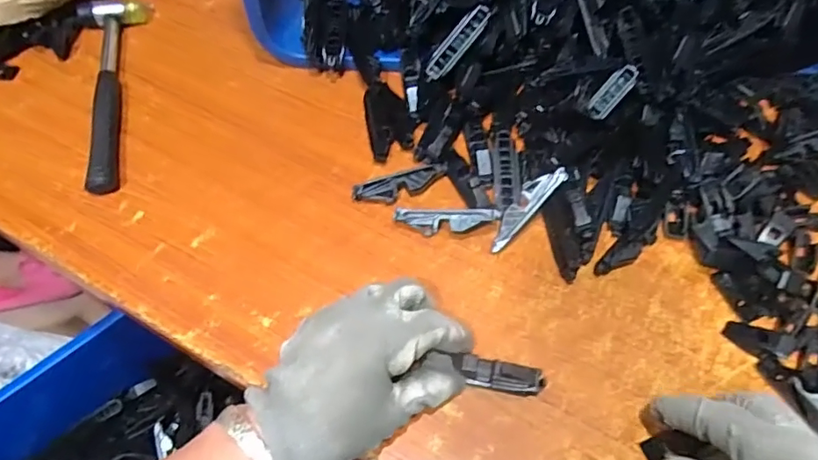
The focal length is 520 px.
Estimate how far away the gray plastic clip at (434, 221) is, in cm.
40.8
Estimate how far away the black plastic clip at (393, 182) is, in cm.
42.9
